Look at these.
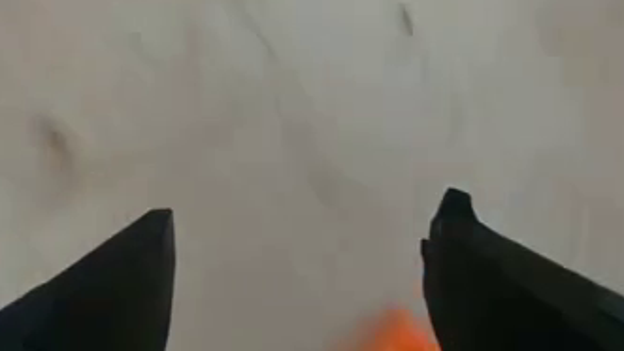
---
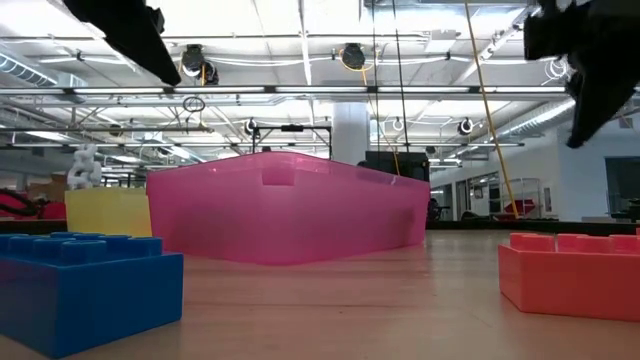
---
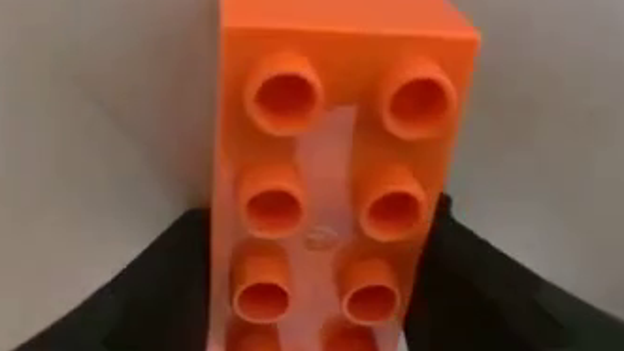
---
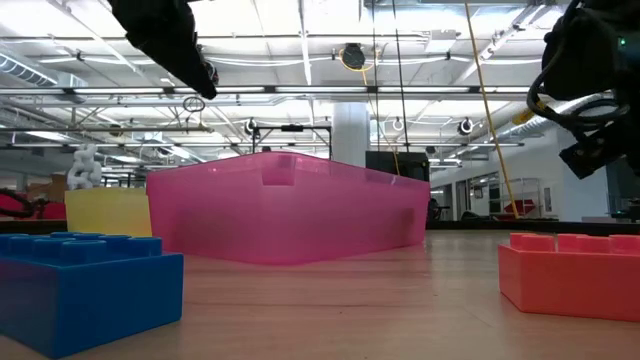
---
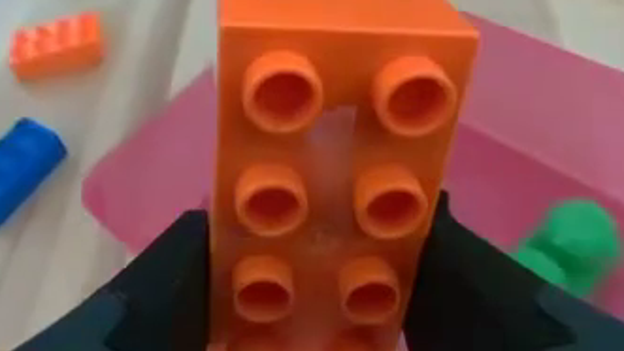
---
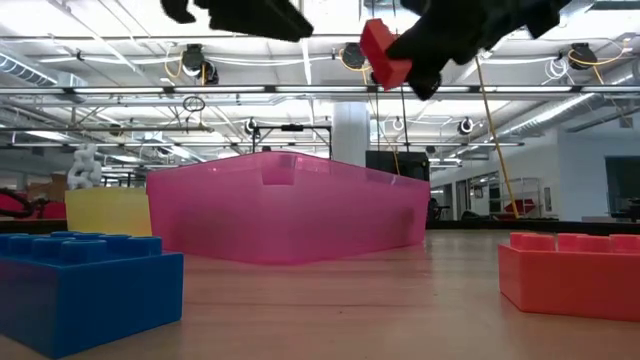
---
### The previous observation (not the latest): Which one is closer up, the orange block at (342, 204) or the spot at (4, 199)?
The orange block at (342, 204)

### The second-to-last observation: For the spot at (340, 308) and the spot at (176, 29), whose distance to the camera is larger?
The spot at (176, 29)

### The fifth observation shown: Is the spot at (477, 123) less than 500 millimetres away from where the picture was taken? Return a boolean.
True

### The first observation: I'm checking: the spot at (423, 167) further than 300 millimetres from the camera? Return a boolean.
False

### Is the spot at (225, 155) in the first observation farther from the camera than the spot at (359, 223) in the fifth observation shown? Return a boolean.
True

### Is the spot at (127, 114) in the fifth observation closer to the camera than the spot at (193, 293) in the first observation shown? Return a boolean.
False

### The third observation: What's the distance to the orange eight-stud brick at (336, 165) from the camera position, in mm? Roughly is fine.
84 millimetres

